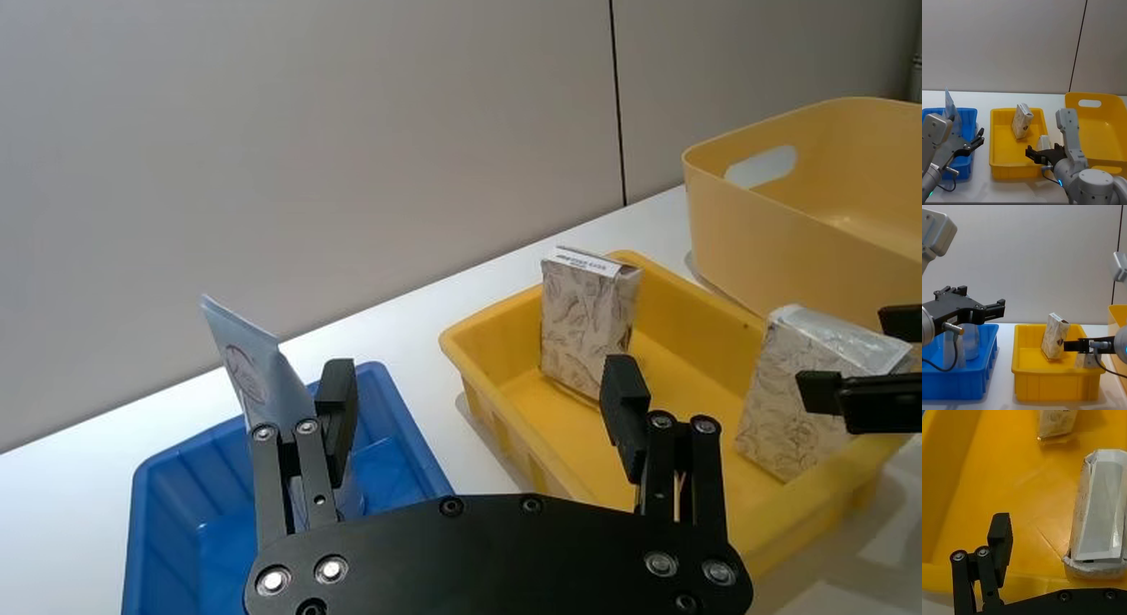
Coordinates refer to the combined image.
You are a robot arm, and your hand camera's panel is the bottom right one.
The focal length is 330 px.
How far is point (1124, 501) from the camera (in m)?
0.170
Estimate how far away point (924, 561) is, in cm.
26.4
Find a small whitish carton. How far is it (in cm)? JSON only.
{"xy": [1105, 510], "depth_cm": 16.7}
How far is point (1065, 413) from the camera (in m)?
0.295
